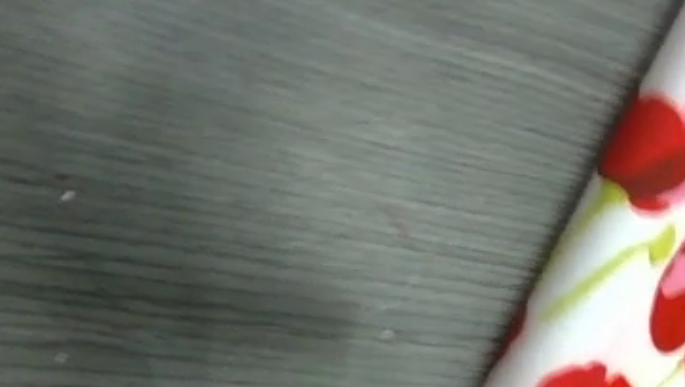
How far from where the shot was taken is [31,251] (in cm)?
14.5

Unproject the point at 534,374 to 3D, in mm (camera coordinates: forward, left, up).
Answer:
(190, -45, -43)

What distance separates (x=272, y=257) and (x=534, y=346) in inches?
2.68

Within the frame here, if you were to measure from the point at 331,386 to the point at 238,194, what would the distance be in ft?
0.175

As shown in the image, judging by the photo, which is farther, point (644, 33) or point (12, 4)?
point (644, 33)

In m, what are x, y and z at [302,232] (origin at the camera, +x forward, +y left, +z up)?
(0.167, 0.008, -0.008)

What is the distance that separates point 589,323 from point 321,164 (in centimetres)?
7.5

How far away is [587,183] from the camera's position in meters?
0.190

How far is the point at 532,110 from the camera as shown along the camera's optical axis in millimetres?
179

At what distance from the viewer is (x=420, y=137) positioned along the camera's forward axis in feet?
0.557

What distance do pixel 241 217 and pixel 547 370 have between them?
0.270 feet

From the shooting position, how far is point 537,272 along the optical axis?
196 millimetres

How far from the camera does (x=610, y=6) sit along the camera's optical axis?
0.178 meters

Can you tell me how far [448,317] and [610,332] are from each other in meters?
0.038

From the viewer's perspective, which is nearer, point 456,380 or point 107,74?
point 107,74

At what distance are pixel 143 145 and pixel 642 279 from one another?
0.114m

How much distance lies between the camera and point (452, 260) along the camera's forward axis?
0.605ft

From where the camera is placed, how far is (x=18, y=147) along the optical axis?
0.138 meters

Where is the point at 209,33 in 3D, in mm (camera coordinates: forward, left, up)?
(145, 23, 27)

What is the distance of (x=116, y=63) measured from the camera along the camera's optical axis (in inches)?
5.51

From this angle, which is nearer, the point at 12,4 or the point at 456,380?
the point at 12,4
